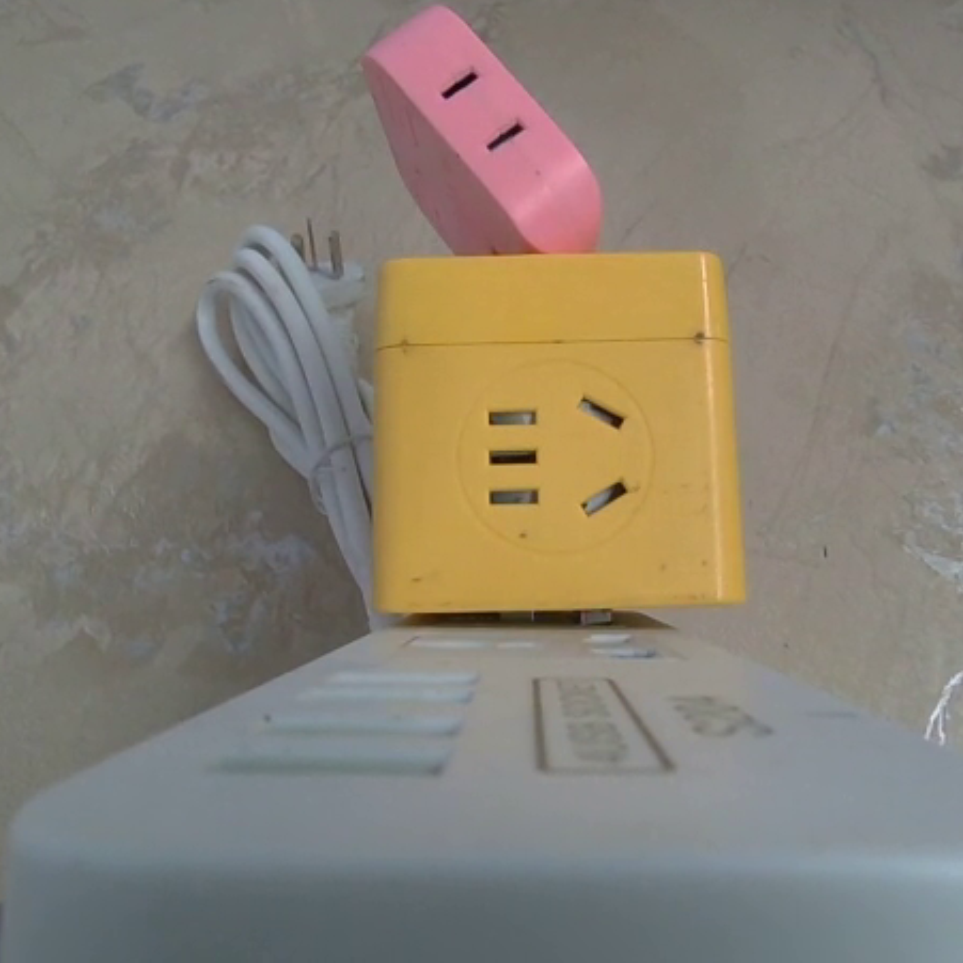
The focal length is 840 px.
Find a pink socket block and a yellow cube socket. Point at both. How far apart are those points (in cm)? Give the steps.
Pink socket block: at (492, 171), depth ≈ 13.8 cm
Yellow cube socket: at (558, 419), depth ≈ 13.2 cm
Offset in the image plane ≈ 4.3 cm
Depth offset = 13.8 - 13.2 = 0.6 cm
Straight-line distance = √(offset in the image plane² + depth offset²) = √(4.3² + 0.6²) = 4.3 cm
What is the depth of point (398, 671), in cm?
9.1
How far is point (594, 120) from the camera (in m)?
0.373
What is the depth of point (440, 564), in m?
0.128
